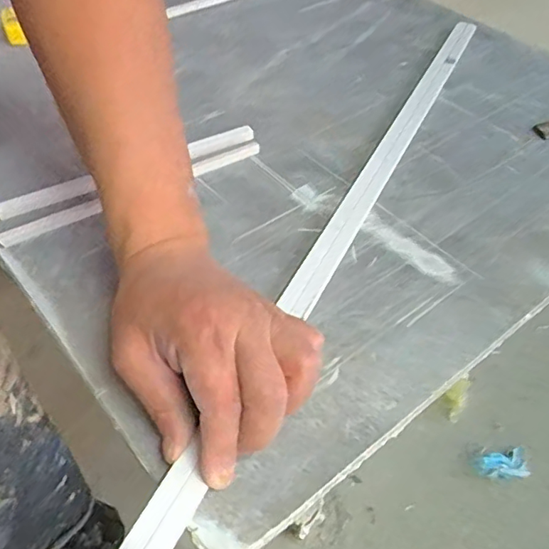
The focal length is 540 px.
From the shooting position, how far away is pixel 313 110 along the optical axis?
0.536 m

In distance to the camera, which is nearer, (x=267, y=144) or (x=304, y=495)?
(x=304, y=495)

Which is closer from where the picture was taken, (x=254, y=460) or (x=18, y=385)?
(x=254, y=460)

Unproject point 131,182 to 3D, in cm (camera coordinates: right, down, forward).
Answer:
(-8.0, -5.1, 30.9)

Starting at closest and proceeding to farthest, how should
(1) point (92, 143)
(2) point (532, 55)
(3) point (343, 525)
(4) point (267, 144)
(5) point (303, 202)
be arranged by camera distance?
(1) point (92, 143)
(5) point (303, 202)
(4) point (267, 144)
(2) point (532, 55)
(3) point (343, 525)

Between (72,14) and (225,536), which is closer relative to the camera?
(225,536)

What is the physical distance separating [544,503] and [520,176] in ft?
2.756

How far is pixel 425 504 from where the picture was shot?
102.6 cm

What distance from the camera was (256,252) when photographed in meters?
0.395

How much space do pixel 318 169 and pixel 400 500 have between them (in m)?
0.815

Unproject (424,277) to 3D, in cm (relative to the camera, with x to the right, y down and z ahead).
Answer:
(10.7, 0.2, 38.3)

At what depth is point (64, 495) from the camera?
0.729 m

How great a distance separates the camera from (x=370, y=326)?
1.163 feet

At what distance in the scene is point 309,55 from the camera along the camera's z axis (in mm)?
616

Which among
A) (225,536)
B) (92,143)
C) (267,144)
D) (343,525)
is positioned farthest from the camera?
(343,525)

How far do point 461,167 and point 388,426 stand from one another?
0.868 feet

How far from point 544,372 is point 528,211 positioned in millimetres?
948

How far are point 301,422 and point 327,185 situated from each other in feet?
0.703

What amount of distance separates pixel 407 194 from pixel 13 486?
55.9cm

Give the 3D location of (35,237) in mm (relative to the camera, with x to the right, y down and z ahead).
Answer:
(-176, -27, 404)

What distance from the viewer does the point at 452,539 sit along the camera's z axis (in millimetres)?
977

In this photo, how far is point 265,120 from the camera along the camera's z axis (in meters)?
0.507

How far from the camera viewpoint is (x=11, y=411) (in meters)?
0.599
